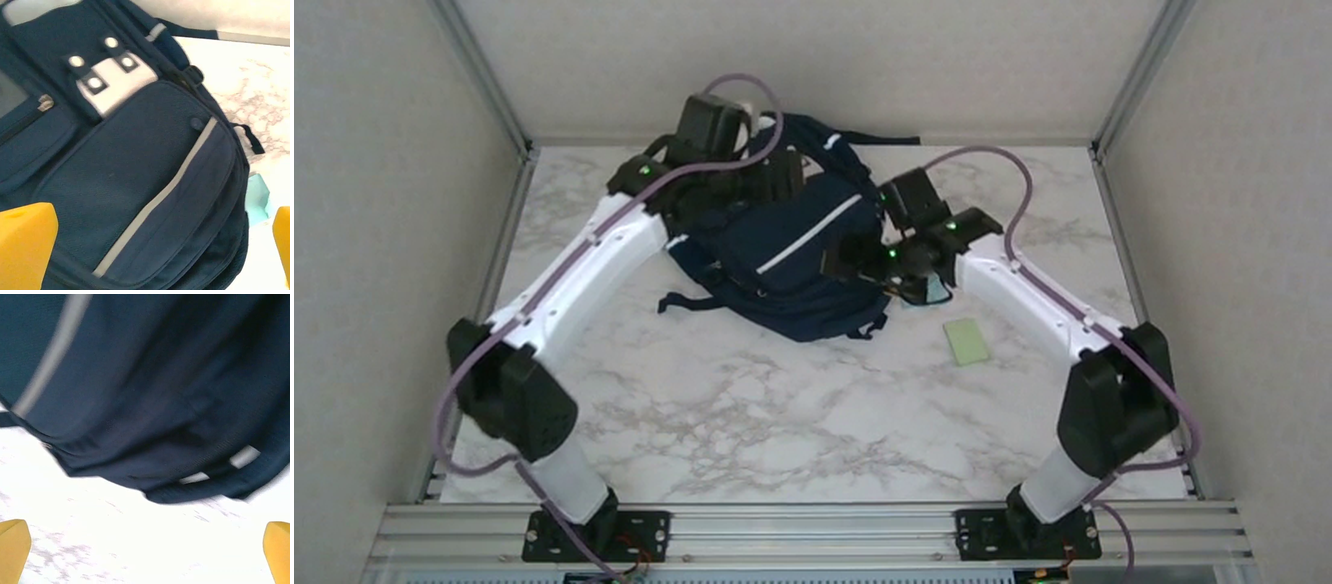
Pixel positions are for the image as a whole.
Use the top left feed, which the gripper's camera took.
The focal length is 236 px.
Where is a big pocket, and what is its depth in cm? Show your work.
Pixel: (152, 200)
Opposite edges: (72, 255), (210, 113)
Span in the image = sqrt((210 - 72)^2 + (255 - 113)^2) = 198 px
True span: about 23.8 cm
Depth = focal length * true span / span in the image = 236 * 23.8 / 198 = 28.4 cm
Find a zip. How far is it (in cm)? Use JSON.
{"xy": [6, 129], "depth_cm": 26.5}
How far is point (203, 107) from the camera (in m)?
0.330
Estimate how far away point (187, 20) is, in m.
0.448
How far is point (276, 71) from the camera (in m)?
0.528
